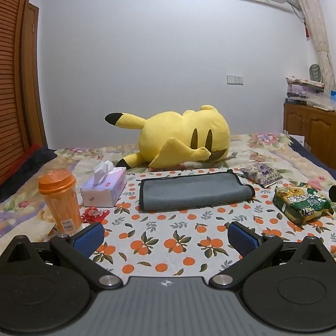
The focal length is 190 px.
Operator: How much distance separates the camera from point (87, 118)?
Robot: Maybe 69.7 inches.
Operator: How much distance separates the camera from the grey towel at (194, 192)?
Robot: Maybe 19.9 inches.
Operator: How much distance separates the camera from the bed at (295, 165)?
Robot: Maybe 29.2 inches.
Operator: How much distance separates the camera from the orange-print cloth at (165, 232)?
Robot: Maybe 15.2 inches.
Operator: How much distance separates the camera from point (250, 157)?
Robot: Maybe 33.8 inches.
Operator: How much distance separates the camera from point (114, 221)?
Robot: Maybe 16.8 inches.
